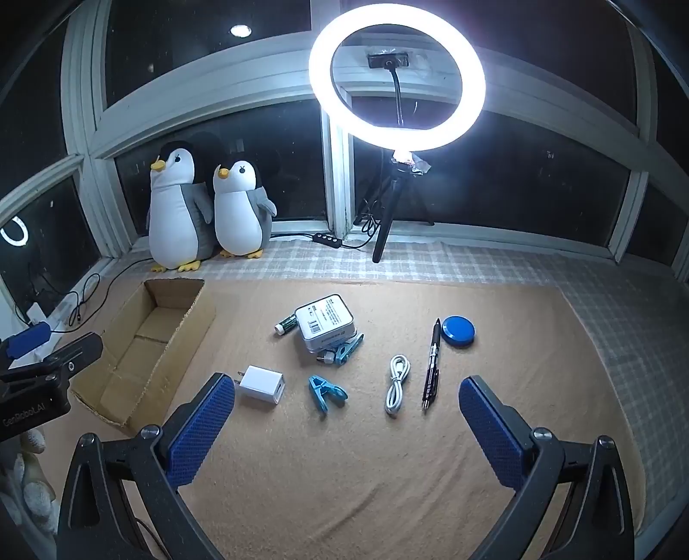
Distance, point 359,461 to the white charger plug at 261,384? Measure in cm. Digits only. 14.3
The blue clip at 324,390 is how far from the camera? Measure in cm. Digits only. 30.1
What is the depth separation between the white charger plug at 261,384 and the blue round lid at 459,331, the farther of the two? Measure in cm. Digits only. 6.4
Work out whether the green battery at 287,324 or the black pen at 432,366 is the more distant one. green battery
